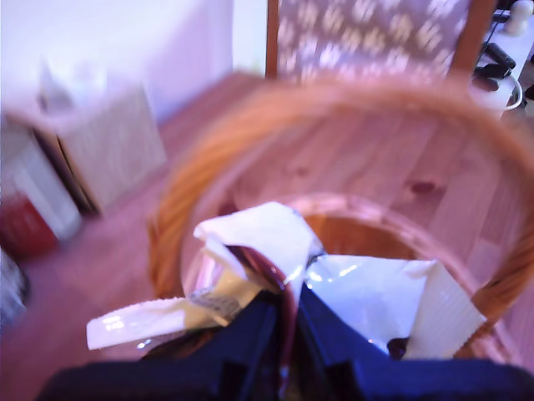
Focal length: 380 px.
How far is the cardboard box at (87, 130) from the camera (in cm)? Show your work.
Actual size ≈ 12.4 cm
Opposite edges: (51, 160), (142, 88)
Size in the image = √((142 − 51)² + (160 − 88)²) = 116 px
Distance from the camera = focal length × actual size / size in the image = 380 × 12.4 / 116 = 40.6 cm
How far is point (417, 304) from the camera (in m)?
0.135
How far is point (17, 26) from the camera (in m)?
0.388
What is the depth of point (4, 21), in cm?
37.6
